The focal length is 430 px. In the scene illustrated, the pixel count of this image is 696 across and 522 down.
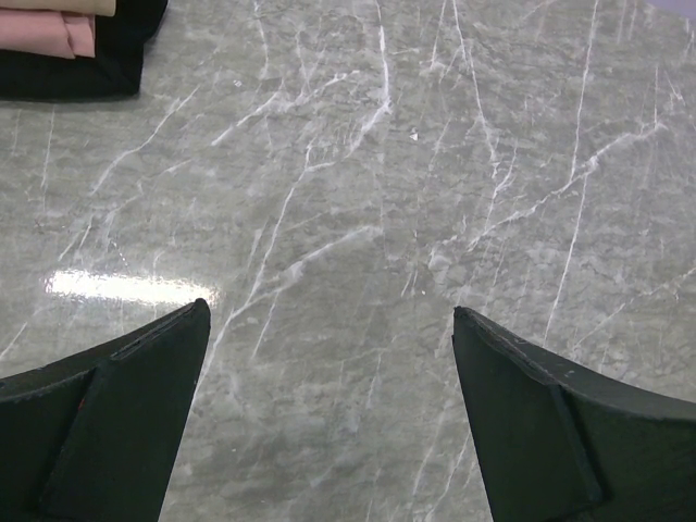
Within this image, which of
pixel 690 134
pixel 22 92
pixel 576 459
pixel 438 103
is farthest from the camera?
pixel 690 134

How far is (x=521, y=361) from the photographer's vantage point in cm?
9.4

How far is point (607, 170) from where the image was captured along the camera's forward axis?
501 mm

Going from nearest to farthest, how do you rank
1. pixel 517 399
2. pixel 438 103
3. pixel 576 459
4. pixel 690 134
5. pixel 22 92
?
pixel 576 459, pixel 517 399, pixel 22 92, pixel 438 103, pixel 690 134

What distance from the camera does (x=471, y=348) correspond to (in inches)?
4.99

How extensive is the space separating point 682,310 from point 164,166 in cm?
57.4

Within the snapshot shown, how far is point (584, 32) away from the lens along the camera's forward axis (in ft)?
1.77

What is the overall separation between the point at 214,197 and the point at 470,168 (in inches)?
10.16

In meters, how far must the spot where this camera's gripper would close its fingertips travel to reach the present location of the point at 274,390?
0.21

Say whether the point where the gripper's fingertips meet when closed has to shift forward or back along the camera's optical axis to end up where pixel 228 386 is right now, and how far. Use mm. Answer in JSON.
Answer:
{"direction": "forward", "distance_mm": 181}

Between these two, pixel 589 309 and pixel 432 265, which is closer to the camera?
pixel 432 265

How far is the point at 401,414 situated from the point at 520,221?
23.6cm

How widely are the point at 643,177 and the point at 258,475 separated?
1.782 feet

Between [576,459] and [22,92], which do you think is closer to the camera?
[576,459]

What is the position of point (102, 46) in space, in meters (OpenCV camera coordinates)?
(-0.186, -0.166, 0.322)

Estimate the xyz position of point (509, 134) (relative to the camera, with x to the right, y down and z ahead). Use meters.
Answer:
(0.180, -0.143, 0.468)

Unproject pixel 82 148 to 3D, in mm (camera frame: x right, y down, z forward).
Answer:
(-210, -92, 334)

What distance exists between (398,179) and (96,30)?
0.901 feet

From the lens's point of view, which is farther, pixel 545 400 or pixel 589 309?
pixel 589 309

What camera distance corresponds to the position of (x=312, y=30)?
16.56 inches

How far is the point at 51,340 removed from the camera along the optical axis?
30.2cm

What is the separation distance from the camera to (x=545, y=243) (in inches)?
17.74

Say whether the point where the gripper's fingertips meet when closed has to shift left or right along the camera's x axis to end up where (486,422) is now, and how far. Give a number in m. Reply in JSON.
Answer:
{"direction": "right", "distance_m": 0.044}

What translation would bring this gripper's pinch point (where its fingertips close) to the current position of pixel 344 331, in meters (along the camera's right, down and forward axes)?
(0.004, 0.040, 0.217)

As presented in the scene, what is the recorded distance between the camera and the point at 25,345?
0.30 metres

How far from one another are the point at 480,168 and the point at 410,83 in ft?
0.38

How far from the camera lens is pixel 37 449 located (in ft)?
0.23
